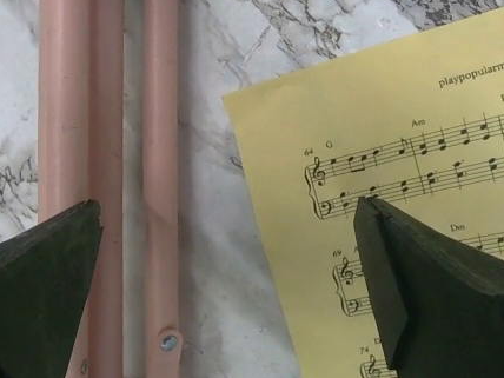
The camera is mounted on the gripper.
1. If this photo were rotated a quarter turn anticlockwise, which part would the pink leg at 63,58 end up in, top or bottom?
bottom
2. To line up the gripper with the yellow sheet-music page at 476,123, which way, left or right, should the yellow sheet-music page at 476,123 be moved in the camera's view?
left
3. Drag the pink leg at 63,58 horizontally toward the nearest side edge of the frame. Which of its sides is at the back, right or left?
right
